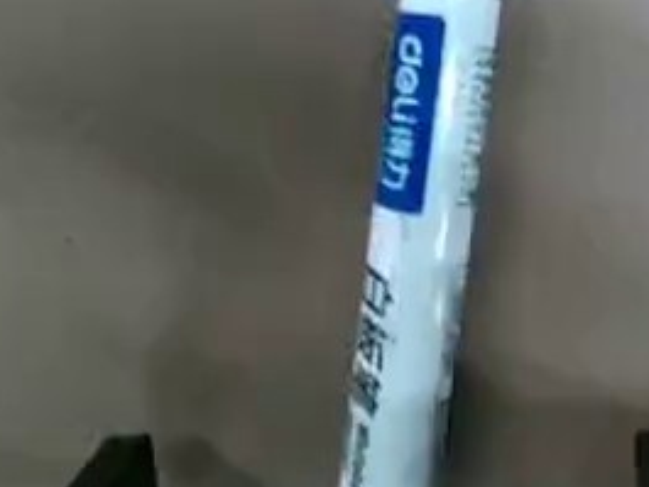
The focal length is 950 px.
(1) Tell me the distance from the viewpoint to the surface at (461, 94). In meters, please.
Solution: 0.131
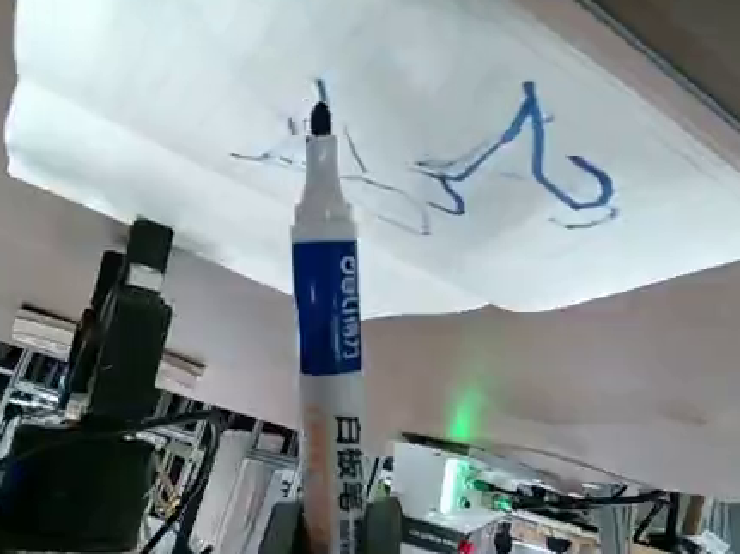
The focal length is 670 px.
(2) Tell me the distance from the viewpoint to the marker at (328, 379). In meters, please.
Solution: 0.136
